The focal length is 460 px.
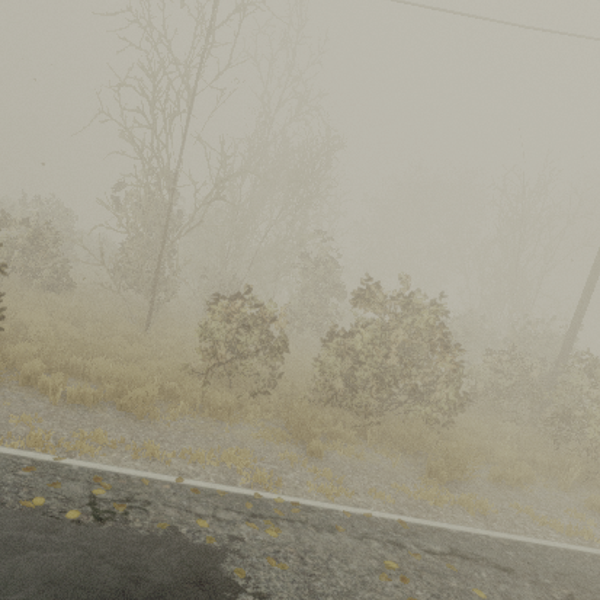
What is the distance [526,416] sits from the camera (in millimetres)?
15319

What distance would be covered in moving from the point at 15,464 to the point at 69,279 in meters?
12.2

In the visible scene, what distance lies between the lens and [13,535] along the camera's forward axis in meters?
3.48

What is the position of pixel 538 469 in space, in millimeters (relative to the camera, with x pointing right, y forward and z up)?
(5422, 11015, -3984)

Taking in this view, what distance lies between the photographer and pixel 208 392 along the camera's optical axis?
8686 millimetres

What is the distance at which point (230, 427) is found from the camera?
8059 mm

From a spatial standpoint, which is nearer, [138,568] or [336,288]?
[138,568]

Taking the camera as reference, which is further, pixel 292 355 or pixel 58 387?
pixel 292 355

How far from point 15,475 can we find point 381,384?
303 inches

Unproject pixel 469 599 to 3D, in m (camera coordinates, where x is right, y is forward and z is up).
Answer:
(1.70, 4.59, -3.03)

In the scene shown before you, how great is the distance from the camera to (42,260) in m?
15.0

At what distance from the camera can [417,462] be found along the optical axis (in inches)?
356

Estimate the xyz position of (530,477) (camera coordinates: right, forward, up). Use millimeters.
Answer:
(4639, 9685, -3661)

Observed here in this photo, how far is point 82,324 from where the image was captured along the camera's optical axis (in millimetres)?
12611

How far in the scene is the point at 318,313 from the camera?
58.4 feet

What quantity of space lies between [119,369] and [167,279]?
34.9ft

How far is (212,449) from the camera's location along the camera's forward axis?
666 centimetres

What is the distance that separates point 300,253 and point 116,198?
280 inches

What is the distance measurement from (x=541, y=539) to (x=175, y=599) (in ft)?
18.7

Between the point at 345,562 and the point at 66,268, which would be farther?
the point at 66,268

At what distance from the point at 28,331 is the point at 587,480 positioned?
1348cm

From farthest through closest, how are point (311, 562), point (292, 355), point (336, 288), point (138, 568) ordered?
point (336, 288) > point (292, 355) > point (311, 562) > point (138, 568)

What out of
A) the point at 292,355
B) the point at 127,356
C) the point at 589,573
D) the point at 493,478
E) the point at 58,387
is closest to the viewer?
the point at 589,573
